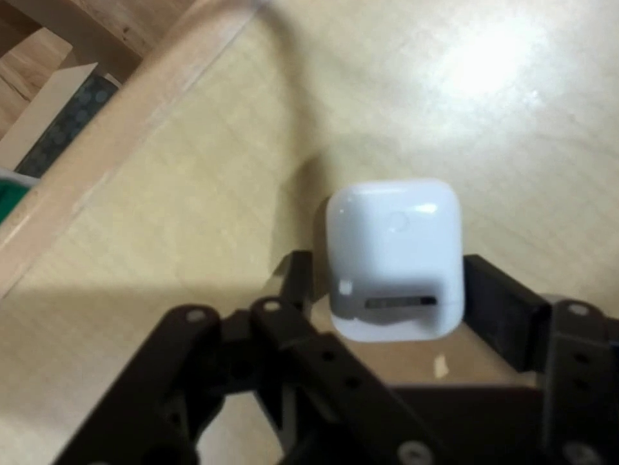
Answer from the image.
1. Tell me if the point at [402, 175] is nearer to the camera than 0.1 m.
Nope
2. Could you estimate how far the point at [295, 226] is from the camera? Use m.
Approximately 0.168 m
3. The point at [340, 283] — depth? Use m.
Approximately 0.147 m
